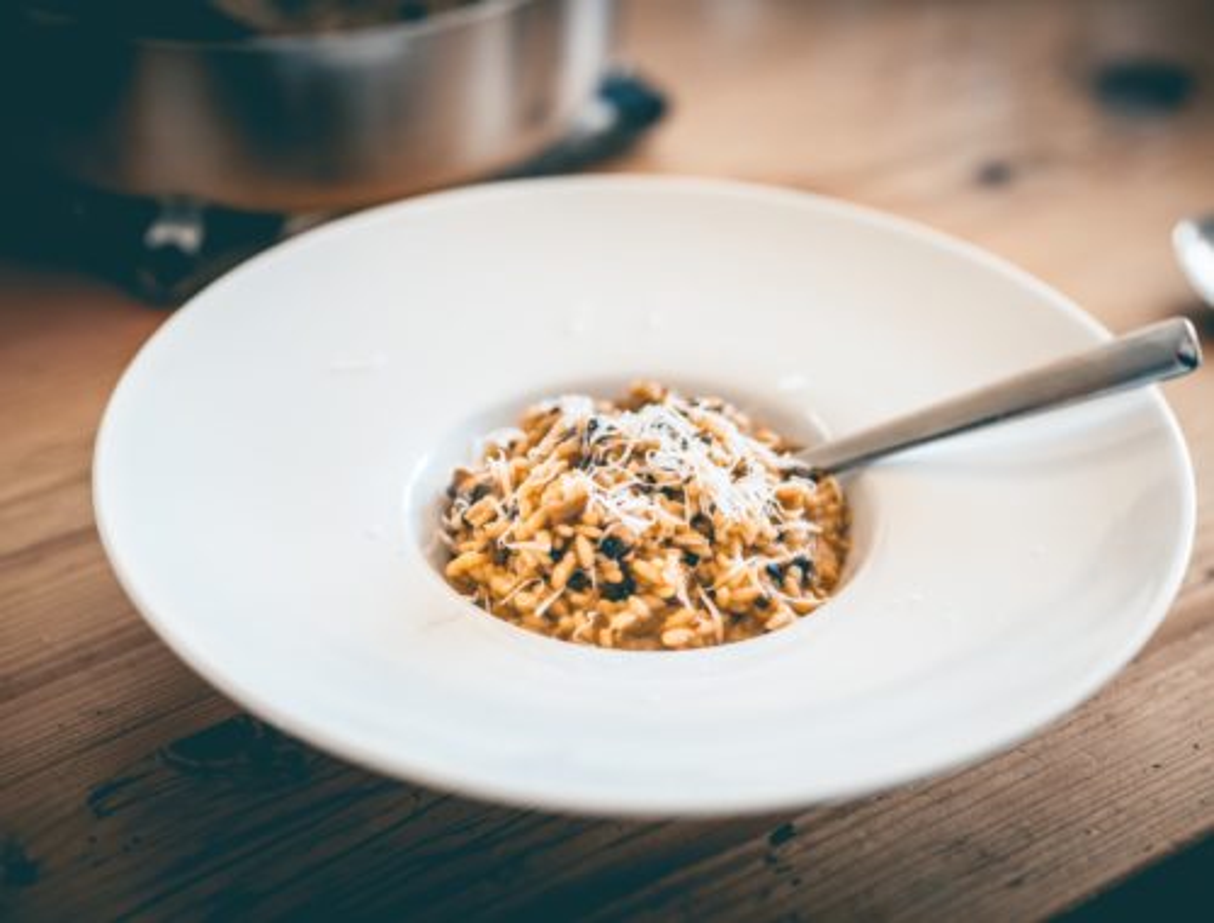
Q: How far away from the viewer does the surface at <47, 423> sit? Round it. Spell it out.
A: Fifty-nine centimetres
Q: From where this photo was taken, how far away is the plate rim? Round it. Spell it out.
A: Forty centimetres
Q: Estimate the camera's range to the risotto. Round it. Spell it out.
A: Fifty centimetres
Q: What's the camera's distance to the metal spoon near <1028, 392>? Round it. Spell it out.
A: Fifty-one centimetres
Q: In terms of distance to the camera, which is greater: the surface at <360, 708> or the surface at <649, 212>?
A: The surface at <649, 212>
